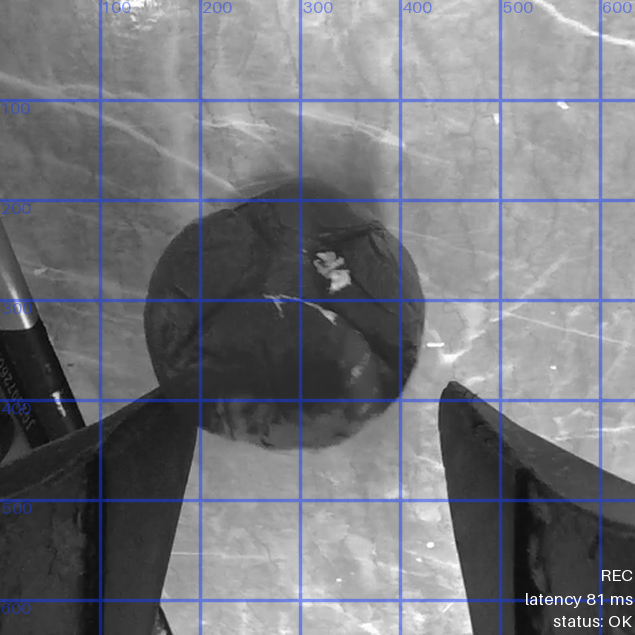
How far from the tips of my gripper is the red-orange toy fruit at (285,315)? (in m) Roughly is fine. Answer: Around 0.05 metres.
